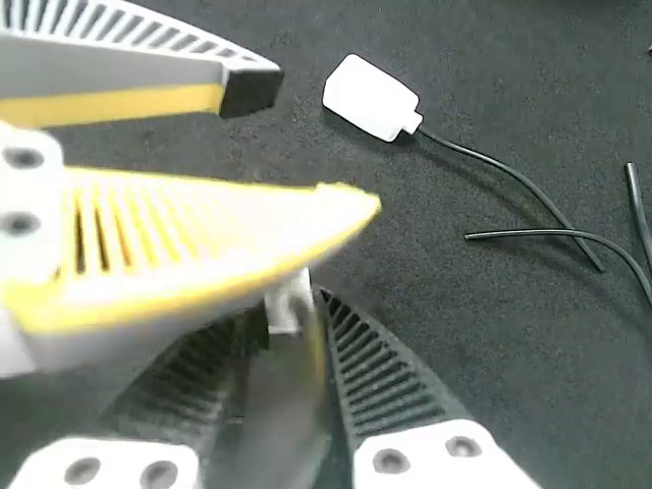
Operator: How much further from the lens than the spot at (x=108, y=445) is the spot at (x=595, y=364)? A rough figure will do.
Robot: ~153 millimeters
Operator: From the camera, how far is the spot at (x=150, y=39)? A rough figure will do.
Robot: ~100 millimeters
Operator: Range to the spot at (x=499, y=96)? A rough figure will do.
Robot: ~298 millimeters
Operator: Say the depth of the spot at (x=149, y=396). A rough figure will do.
Robot: ~89 millimeters
Operator: Give me the range from the camera to the spot at (x=427, y=463). A rough figure will do.
Robot: ~75 millimeters
Operator: i need the depth for the spot at (x=299, y=98)
A rough figure will do.
Robot: ~288 millimeters
Operator: Between the spot at (x=149, y=396) and the spot at (x=427, y=463), how far is it? A rough figure will do.
Robot: ~52 millimeters
Operator: Could you work out the distance between the spot at (x=499, y=96) and the spot at (x=595, y=364)? A rough figure will do.
Robot: ~169 millimeters
